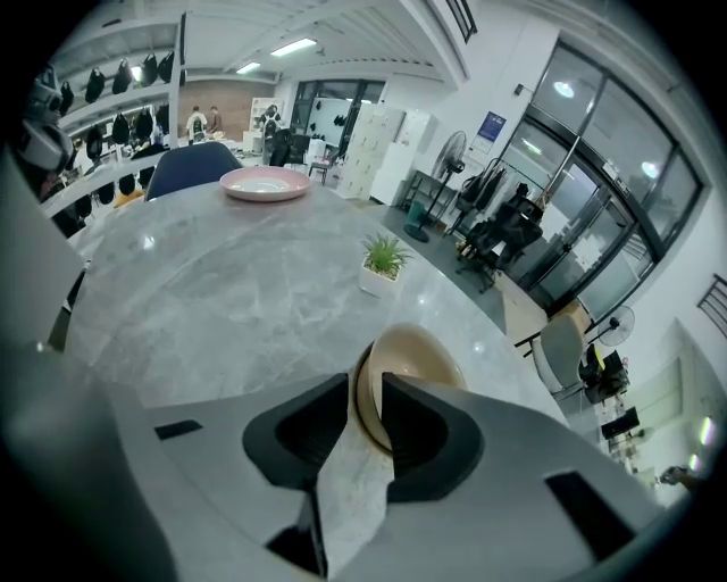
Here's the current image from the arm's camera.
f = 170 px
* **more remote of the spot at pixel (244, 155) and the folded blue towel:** no folded blue towel in this image
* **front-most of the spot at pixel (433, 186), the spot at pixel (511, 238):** spot at pixel (511, 238)
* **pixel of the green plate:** no green plate in this image
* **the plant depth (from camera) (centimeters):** 23
